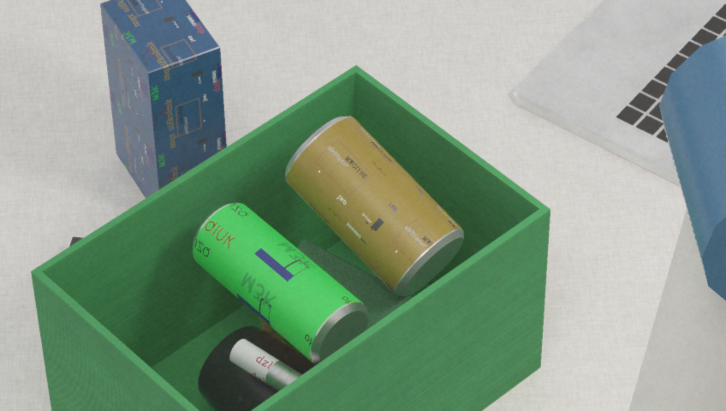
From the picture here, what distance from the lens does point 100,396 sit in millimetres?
1800

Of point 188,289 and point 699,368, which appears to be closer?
point 699,368

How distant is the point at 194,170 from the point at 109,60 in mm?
205

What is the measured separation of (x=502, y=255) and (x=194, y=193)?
0.225 meters

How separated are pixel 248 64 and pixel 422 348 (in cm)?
45.0

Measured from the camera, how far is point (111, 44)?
6.531ft

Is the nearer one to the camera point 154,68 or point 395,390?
point 395,390

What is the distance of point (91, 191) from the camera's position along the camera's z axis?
2.069 m

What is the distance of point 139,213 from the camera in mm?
1822

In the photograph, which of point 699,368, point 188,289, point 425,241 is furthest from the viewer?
point 188,289

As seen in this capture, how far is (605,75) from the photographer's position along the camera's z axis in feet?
7.015

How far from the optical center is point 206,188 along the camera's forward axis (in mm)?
1863

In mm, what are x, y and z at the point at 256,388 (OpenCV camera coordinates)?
(-74, 127, 1822)

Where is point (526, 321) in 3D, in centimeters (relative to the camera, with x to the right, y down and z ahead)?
(11.7, 8.3, 188.3)

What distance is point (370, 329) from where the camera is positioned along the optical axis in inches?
68.58

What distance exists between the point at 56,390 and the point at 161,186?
0.222 m

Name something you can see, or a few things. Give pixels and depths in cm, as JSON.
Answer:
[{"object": "battery", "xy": [262, 365], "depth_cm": 180.0}, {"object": "box", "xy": [162, 89], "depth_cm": 194.5}]

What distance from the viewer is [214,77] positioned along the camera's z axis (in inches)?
77.31
